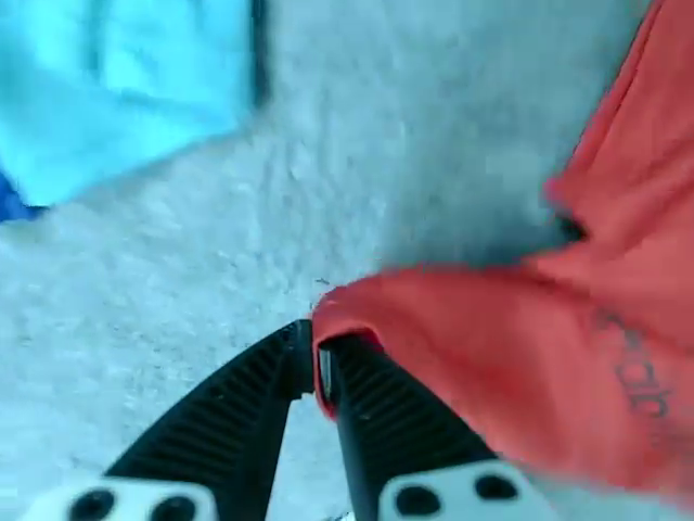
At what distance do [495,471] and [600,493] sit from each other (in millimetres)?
232

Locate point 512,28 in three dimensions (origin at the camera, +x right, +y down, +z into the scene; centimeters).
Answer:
(5.8, -7.3, 16.1)

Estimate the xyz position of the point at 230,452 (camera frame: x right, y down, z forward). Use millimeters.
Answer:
(-18, 34, 86)

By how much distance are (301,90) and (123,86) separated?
5.6 cm

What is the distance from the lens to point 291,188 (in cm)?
18.3

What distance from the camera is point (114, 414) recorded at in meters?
0.233

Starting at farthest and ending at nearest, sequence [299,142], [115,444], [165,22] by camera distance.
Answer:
[115,444] > [299,142] > [165,22]

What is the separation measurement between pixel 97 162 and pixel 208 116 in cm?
4.0

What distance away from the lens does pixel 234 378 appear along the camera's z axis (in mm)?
106

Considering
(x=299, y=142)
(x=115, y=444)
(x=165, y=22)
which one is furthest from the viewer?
(x=115, y=444)

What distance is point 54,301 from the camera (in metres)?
0.205

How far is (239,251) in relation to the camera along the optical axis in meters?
0.194

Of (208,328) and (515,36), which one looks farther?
(208,328)

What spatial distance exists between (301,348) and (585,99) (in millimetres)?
132

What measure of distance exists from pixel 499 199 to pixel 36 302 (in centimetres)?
19.1

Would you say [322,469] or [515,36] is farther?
[322,469]

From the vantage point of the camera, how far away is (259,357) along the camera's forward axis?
0.375 feet

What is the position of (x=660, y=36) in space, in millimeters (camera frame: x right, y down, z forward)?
(104, -69, 156)

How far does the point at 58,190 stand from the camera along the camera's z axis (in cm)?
16.0

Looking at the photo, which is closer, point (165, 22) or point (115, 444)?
point (165, 22)

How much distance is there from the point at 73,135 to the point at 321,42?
8.4 centimetres

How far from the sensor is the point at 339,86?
168 millimetres

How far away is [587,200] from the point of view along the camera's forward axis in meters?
0.173
